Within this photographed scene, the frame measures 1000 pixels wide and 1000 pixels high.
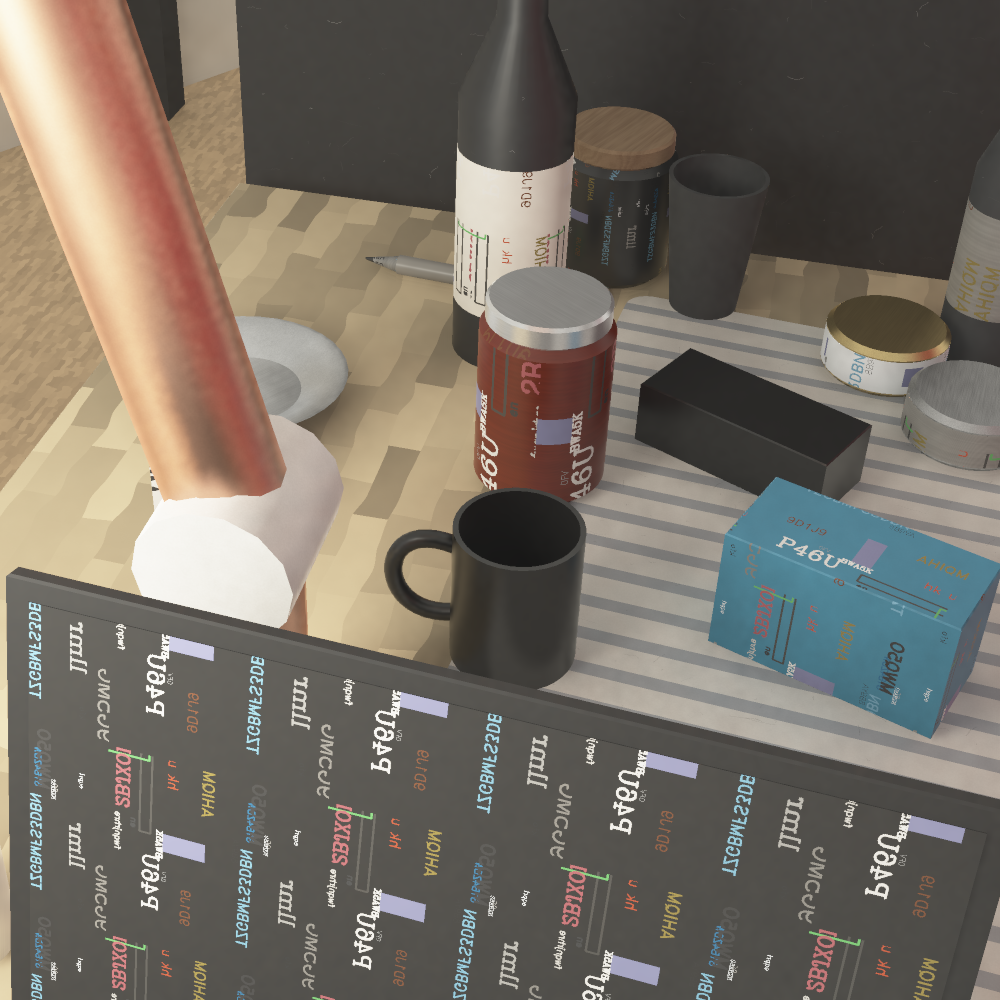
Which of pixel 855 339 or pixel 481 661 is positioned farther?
pixel 855 339

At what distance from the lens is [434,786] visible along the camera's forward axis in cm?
56.8

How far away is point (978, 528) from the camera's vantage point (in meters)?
0.99

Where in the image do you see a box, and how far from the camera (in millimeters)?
(852, 604), 831 millimeters

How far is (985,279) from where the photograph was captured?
109.7 centimetres

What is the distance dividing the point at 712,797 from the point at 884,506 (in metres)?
0.51

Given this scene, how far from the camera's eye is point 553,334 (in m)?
0.92

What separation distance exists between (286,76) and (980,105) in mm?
541

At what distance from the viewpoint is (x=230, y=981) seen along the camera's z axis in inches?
24.65

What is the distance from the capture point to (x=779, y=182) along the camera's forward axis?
4.181 ft

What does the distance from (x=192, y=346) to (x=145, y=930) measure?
228 millimetres

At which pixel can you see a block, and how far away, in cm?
(749, 428), 99.1 cm

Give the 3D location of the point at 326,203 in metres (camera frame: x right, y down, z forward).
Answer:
(-0.139, -0.238, 1.303)

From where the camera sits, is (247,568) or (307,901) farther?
(247,568)

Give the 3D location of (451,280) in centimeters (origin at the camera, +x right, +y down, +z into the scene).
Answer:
(-3.6, -16.2, 120.1)

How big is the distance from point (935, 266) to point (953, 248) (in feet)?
0.07

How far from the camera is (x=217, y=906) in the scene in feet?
2.02

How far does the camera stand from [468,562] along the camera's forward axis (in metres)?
0.82

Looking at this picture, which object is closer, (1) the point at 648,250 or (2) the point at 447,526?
(2) the point at 447,526
